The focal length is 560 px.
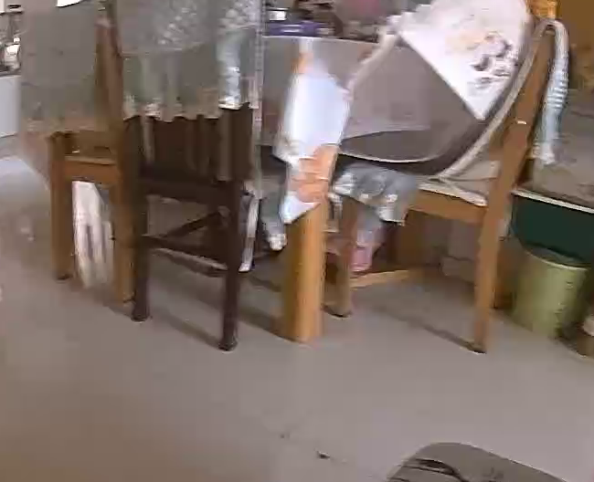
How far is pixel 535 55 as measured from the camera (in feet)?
3.934

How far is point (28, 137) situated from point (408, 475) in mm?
1609

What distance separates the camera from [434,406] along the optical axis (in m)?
1.208

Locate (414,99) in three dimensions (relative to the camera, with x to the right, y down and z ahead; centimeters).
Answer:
(28.9, -36.7, 138.0)

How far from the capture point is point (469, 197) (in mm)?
1373

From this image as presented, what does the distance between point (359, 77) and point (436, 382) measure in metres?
0.744

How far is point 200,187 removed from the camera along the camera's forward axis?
1.330 m

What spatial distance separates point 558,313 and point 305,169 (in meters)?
0.870

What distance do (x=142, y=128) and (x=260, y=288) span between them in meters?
0.656

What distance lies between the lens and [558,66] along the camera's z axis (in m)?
1.208

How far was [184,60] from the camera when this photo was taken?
114.7cm

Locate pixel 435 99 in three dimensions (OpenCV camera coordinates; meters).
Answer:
(0.338, -0.366, 1.359)

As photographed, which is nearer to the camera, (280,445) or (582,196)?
(280,445)

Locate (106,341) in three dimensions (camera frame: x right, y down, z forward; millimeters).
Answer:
(-513, 255, 1438)

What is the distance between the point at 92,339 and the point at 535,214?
1299 mm

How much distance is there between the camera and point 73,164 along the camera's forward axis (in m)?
1.686

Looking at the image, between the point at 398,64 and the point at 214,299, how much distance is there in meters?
0.873

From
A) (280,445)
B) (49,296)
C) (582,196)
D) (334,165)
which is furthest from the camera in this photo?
(49,296)

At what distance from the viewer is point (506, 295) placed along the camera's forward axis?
1.719m

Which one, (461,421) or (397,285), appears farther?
(397,285)

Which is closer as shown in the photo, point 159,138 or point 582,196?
point 159,138

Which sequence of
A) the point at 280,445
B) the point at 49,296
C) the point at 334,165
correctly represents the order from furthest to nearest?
the point at 49,296 → the point at 334,165 → the point at 280,445

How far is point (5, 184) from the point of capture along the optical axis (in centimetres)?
312.0
